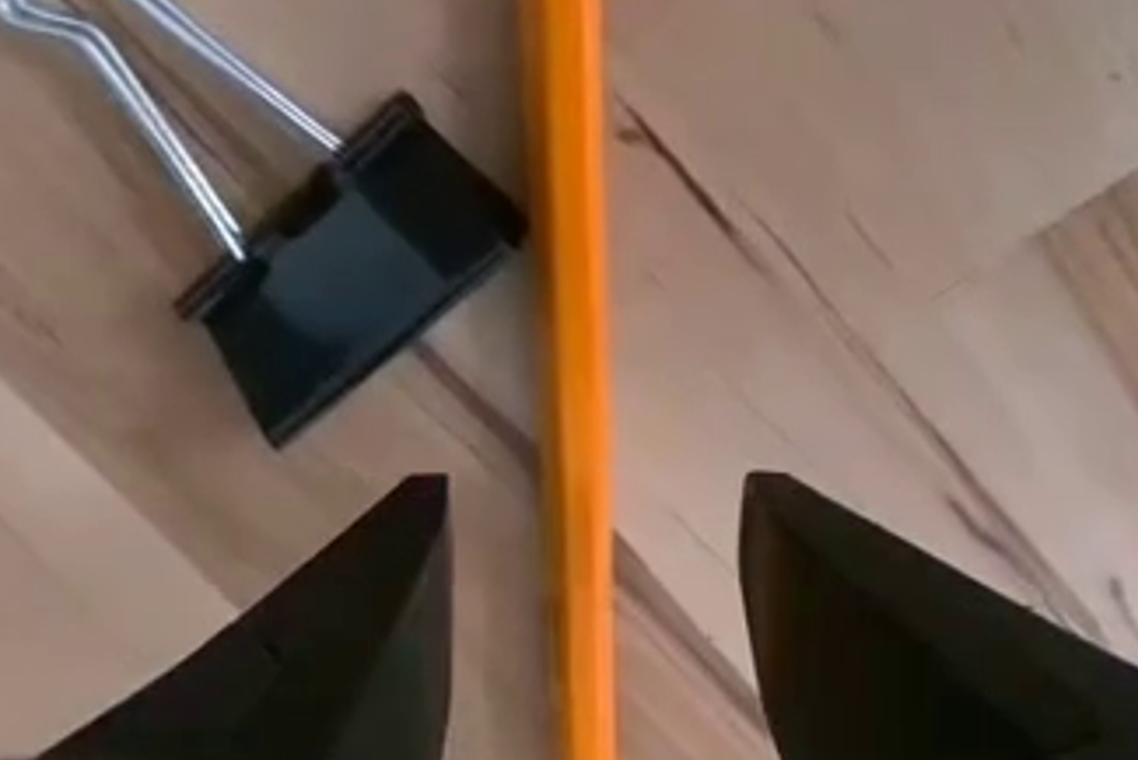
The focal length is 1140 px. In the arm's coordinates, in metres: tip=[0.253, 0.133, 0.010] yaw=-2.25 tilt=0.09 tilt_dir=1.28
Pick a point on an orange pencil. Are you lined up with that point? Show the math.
Orange pencil: pixel (579, 250)
Going straight down, the gripper lands at: (615, 435)
Offset right in the image ≈ -0.004 m
Offset up in the image ≈ 0.021 m
Image right, in the arm's axes = (cos(yaw), sin(yaw)) = (cos(-2.25), sin(-2.25)) = (-0.628, -0.778)
Image up, in the arm's axes = (-sin(yaw), cos(yaw)) = (0.778, -0.628)
Move = offset right × image right + offset up × image up = -0.004 × (-0.628, -0.778) + 0.021 × (0.778, -0.628) = (0.019, -0.010) m
Target = tip + move = (0.253, 0.133) + (0.019, -0.010) = (0.272, 0.123) m
Distance to move = √(0.019² + (-0.010)²) = 0.021 m
Lined up (within 0.02 m)? 0.021 ≥ 0.02, so no
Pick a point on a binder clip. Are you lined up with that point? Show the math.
Binder clip: pixel (393, 232)
Going straight down, the gripper lands at: (615, 435)
Offset right in the image ≈ -0.023 m
Offset up in the image ≈ 0.022 m
Image right, in the arm's axes = (cos(yaw), sin(yaw)) = (cos(-2.25), sin(-2.25)) = (-0.628, -0.778)
Image up, in the arm's axes = (-sin(yaw), cos(yaw)) = (0.778, -0.628)
Move = offset right × image right + offset up × image up = -0.023 × (-0.628, -0.778) + 0.022 × (0.778, -0.628) = (0.032, 0.004) m
Target = tip + move = (0.253, 0.133) + (0.032, 0.004) = (0.285, 0.137) m
Distance to move = √(0.032² + 0.004²) = 0.032 m
Lined up (within 0.02 m)? 0.032 ≥ 0.02, so no
